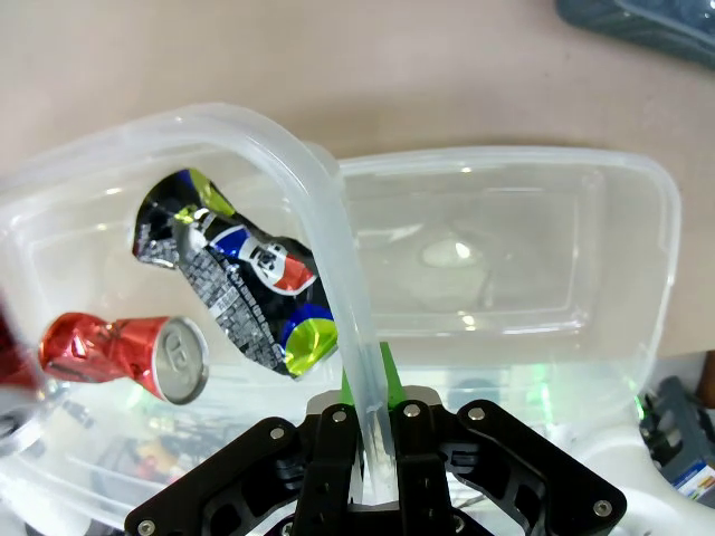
I need the actual distance from the spot at x=431, y=371 to the spot at x=558, y=162, not the on-screen one. [mm]
about 237 mm
Check the photo: how much farther is the spot at x=431, y=371 than the spot at x=521, y=294 (mm)?
about 55 mm
Tell me which of the spot at x=73, y=41 and the spot at x=501, y=15 is more distant from the lens.
the spot at x=73, y=41
Is the gap between the camera and the spot at x=316, y=137 smaller than 230 mm? Write 1 for yes and 0 for no.
0
Is the spot at x=558, y=162 less than 600 mm out from the lens? Write 1 for yes and 0 for no.
1
Depth reading at the spot at x=597, y=299 (mm)?
about 338 mm
What's the as-the-crow-flies distance from the spot at x=316, y=137 to the spot at x=501, y=15 (mm)?
about 183 mm
